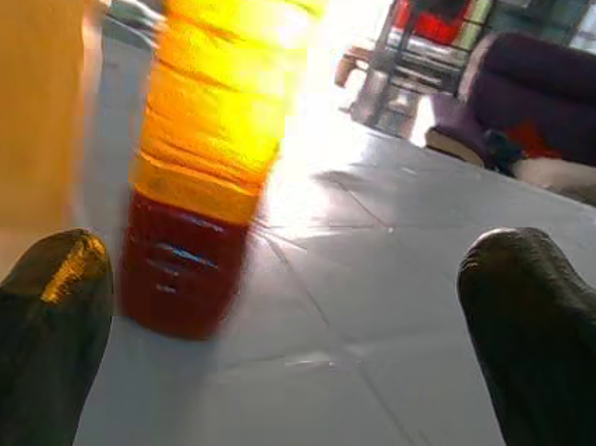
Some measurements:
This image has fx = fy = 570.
The Euclidean distance from the surface at [43, 140] to the surface at [526, 410] measures 0.193 m.
As for the surface at [313, 375] and the surface at [526, 410], the farther away is the surface at [313, 375].
Depth comparison of the surface at [536, 293] and the surface at [184, 434]: the farther is the surface at [184, 434].
Of the surface at [529, 417] and the surface at [291, 445], the lower depth value goes to the surface at [529, 417].
The straight-line distance between the surface at [184, 434] and the surface at [536, 293] is 0.144 m.
The actual distance between the surface at [291, 445] and the surface at [529, 417] is close to 0.139 m.
